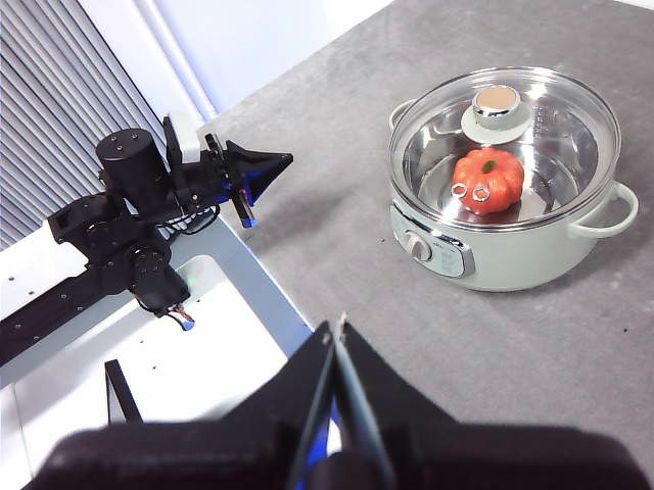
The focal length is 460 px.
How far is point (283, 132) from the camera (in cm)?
83.0
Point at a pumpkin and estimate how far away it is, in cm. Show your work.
Position in the image: (488, 176)
Opposite edges: (452, 175), (521, 186)
Size in the image = √((521 − 452)² + (186 − 175)²) = 70 px
Physical size ≈ 7.7 cm
Distance from the camera = focal length × physical size ÷ size in the image = 460 × 7.7 ÷ 70 = 50.6 cm
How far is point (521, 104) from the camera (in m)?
0.46
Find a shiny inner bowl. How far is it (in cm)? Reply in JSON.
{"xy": [568, 147], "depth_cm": 54.4}
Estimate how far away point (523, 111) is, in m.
0.47
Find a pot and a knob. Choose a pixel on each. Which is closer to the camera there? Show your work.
Pot: pixel (494, 240), depth ≈ 45.5 cm
Knob: pixel (419, 249), depth ≈ 51.2 cm
Comparison: 45.5 < 51.2
Answer: pot
